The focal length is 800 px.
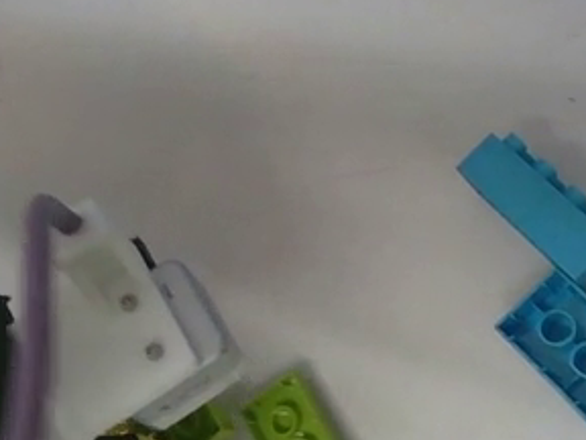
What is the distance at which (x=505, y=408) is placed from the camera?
0.307m

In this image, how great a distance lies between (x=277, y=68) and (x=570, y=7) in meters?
0.139

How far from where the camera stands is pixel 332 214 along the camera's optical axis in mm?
367

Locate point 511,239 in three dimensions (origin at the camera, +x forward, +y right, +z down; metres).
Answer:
(0.325, 0.088, 0.008)

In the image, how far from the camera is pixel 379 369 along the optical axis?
1.101ft

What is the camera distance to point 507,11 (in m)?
0.354

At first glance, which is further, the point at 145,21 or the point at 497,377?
the point at 145,21

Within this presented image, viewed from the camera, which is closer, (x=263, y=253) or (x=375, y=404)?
(x=375, y=404)

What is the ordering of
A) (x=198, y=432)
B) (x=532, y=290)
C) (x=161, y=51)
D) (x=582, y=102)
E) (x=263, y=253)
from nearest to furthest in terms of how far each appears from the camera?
1. (x=532, y=290)
2. (x=582, y=102)
3. (x=198, y=432)
4. (x=263, y=253)
5. (x=161, y=51)

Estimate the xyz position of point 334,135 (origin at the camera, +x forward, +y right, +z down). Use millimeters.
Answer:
(378, 19, -39)

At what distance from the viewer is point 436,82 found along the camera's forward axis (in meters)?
0.361

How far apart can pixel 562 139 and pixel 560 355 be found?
0.091 metres

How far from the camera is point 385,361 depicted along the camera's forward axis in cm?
33.6

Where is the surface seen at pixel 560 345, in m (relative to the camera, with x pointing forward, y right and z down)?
(0.284, 0.094, 0.045)

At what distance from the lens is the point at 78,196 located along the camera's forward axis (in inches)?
17.64

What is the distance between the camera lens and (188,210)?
0.407 metres

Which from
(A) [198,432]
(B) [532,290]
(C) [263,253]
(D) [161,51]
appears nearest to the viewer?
(B) [532,290]

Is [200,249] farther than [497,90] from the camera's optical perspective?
Yes

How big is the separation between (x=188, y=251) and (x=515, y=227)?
17.0 centimetres

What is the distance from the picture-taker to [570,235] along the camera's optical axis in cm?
28.5

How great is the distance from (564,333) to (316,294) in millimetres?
113

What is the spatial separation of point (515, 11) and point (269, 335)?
0.178m

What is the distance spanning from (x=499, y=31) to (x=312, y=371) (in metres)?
0.168
